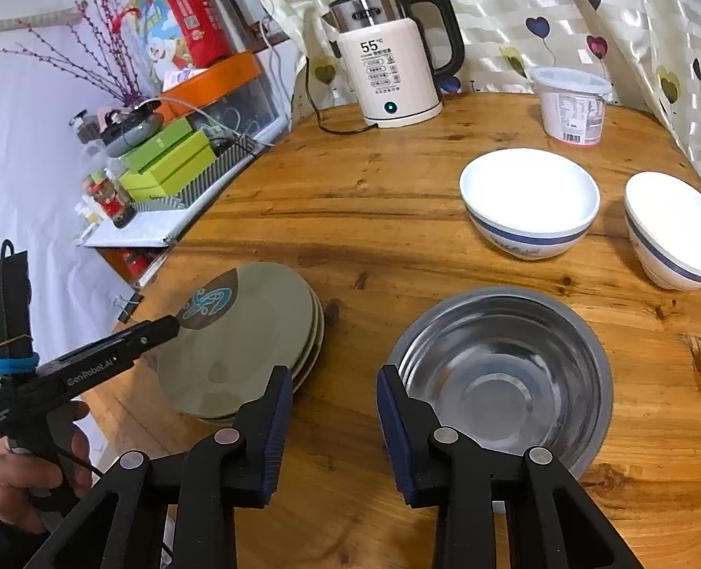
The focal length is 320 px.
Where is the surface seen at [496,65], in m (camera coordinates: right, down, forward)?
(0.284, -0.414, 0.455)

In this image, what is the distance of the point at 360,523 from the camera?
0.15 meters

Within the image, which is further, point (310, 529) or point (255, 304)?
point (255, 304)

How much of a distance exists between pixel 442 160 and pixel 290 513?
40.0 centimetres

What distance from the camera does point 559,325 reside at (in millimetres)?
159

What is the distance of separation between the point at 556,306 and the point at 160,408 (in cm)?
33.4

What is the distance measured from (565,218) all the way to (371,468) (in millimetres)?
233

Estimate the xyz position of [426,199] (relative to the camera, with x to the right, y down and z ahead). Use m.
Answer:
(0.082, -0.092, 0.330)

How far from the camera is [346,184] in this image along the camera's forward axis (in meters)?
0.40

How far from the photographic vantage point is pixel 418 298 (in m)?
0.25

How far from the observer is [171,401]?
0.21 metres

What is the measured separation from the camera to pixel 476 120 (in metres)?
0.43

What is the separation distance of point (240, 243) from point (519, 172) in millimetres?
326

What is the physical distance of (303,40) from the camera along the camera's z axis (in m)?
0.49

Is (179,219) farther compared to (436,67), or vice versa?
(179,219)

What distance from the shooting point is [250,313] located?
26.4cm

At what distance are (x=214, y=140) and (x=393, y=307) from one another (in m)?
0.60

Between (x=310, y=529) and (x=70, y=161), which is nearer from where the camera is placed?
(x=310, y=529)

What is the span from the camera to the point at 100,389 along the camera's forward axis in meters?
0.30

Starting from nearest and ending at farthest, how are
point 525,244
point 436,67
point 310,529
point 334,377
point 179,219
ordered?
1. point 310,529
2. point 525,244
3. point 334,377
4. point 436,67
5. point 179,219

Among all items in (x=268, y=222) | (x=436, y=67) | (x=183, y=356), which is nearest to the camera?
(x=183, y=356)

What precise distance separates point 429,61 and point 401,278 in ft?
1.33

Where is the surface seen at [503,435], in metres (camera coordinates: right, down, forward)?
(0.092, 0.089, 0.160)
